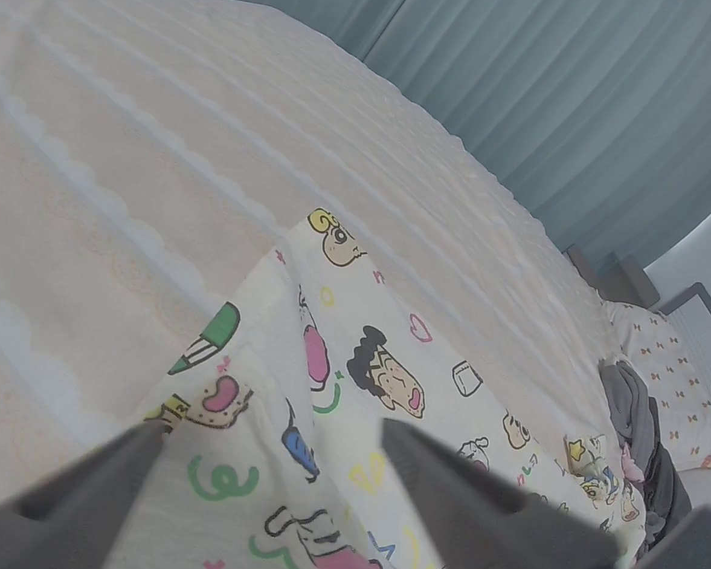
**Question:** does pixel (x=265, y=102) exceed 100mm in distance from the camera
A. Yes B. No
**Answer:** A. Yes

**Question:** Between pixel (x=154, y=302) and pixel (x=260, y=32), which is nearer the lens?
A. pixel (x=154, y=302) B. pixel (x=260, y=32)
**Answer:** A. pixel (x=154, y=302)

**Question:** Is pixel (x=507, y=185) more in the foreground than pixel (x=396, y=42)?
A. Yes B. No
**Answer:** B. No

